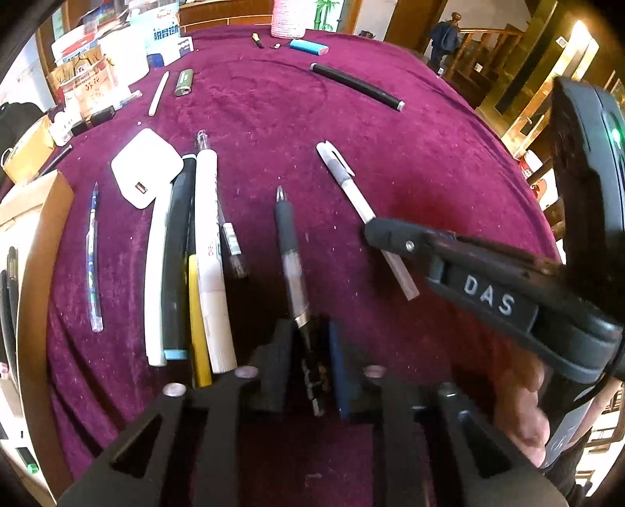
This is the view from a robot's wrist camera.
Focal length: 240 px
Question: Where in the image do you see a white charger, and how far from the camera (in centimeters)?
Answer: (146, 167), 12.3 centimeters

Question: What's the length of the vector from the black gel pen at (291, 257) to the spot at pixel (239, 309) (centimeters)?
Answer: 4.2 centimeters

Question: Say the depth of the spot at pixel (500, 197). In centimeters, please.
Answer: 22.1 centimeters

